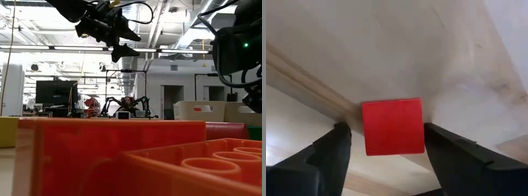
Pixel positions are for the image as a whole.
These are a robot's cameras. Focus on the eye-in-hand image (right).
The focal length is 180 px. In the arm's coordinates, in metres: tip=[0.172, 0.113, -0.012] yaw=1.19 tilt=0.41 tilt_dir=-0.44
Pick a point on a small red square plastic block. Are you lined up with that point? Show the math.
Small red square plastic block: pixel (393, 126)
Spot straight below the gripper: (390, 128)
Error right in the image ≈ 0.000 m
Error up in the image ≈ 0.016 m
Image right, in the arm's axes = (cos(yaw), sin(yaw)) = (cos(1.19), sin(1.19)) = (0.372, 0.928)
Image up, in the arm's axes = (-sin(yaw), cos(yaw)) = (-0.928, 0.372)
Move = error right × image right + error up × image up = 0.000 × (0.372, 0.928) + 0.016 × (-0.928, 0.372) = (-0.015, 0.006) m
Target = tip + move = (0.172, 0.113) + (-0.015, 0.006) = (0.157, 0.119) m
Distance to move = √((-0.015)² + 0.006²) = 0.016 m
Lined up (within 0.02 m)? 0.016 < 0.02, so yes
